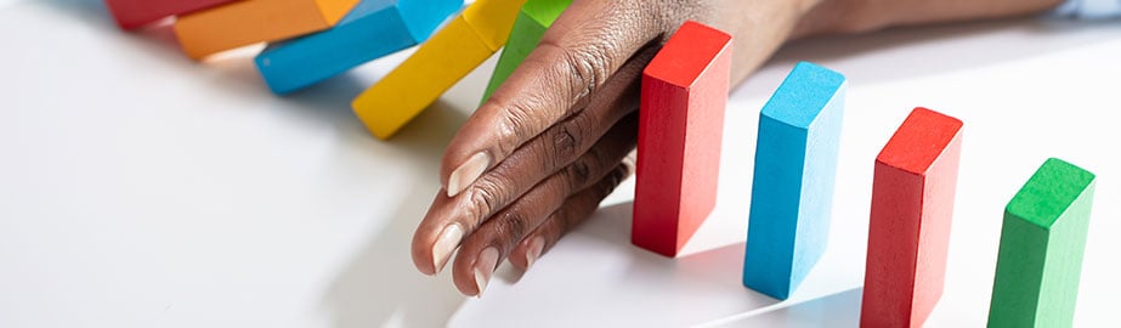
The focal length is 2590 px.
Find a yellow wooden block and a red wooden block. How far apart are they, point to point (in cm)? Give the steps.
Yellow wooden block: at (422, 79), depth ~ 87.1 cm
Red wooden block: at (681, 136), depth ~ 80.3 cm
Difference across the image ~ 8.7 cm
Depth difference = 87.1 - 80.3 = 6.8 cm
Distance = sqrt(difference across the image**2 + depth difference**2) = sqrt(8.7**2 + 6.8**2) = 11.0 cm
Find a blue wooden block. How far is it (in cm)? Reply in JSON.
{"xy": [794, 179], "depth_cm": 78.2}
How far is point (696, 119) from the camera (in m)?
0.805
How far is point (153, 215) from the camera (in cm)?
85.1
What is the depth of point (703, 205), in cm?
84.2
